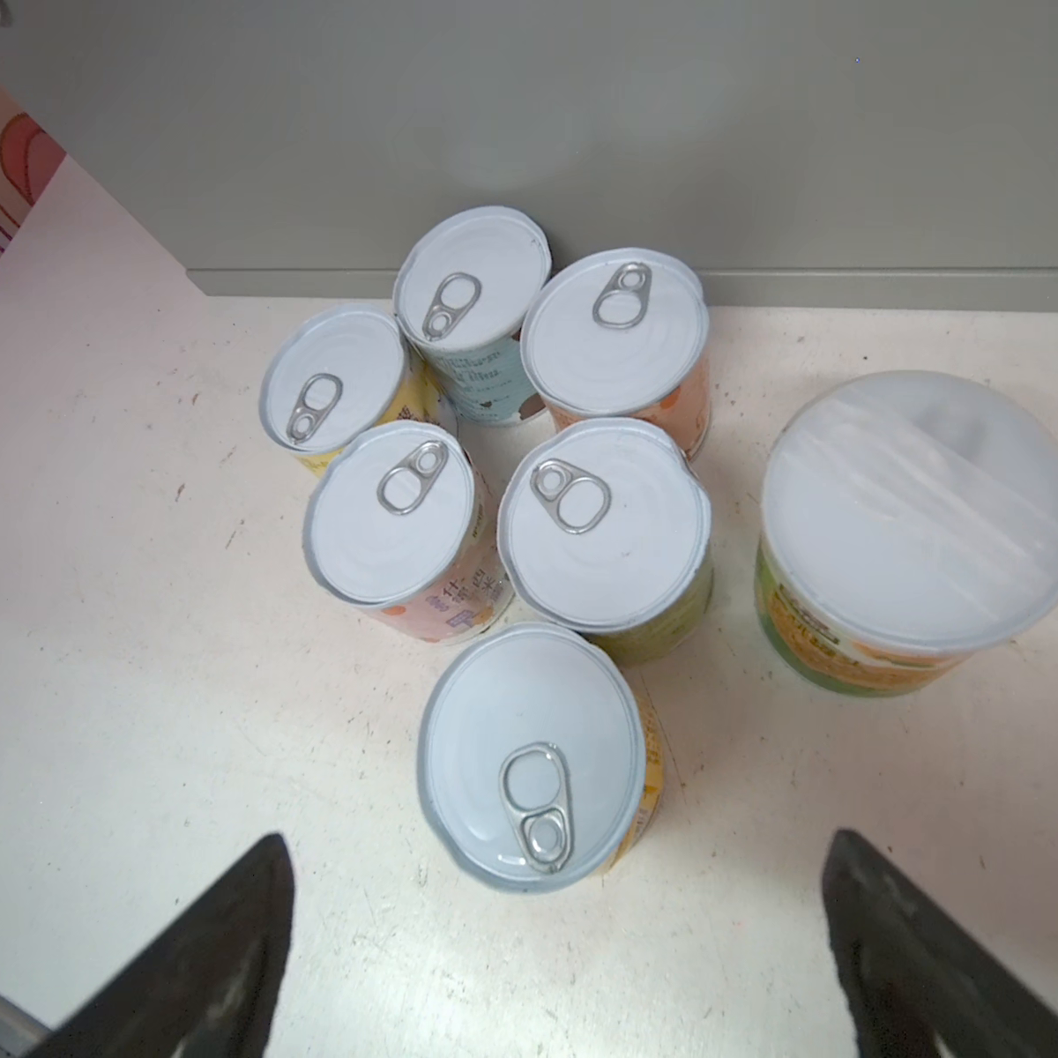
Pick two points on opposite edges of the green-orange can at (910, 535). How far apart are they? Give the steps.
Real size ≈ 7.4 cm
Opposite edges: (832, 391), (974, 653)
Size in the image = √((974 − 832)² + (653 − 391)²) = 298 px
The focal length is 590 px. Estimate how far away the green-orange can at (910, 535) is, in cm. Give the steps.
Depth = focal length × real size ÷ size in the image = 590 × 7.4 ÷ 298 = 14.7 cm
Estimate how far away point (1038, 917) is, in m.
0.184
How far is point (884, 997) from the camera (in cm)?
7.9
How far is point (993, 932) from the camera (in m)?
0.186
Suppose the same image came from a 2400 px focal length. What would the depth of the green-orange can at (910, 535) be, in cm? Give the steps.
Depth = focal length × real size ÷ size in the image = 2400 × 7.4 ÷ 298 = 59.6 cm
